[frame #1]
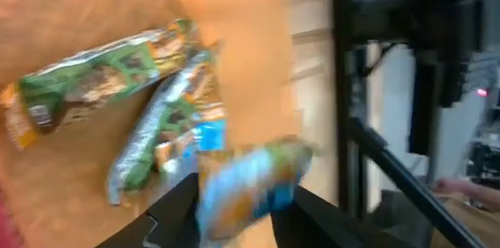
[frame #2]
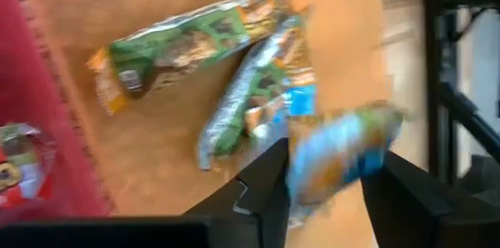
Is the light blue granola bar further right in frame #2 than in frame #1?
Yes
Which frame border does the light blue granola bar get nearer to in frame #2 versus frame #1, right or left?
Right
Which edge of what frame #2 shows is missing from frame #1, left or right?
Left
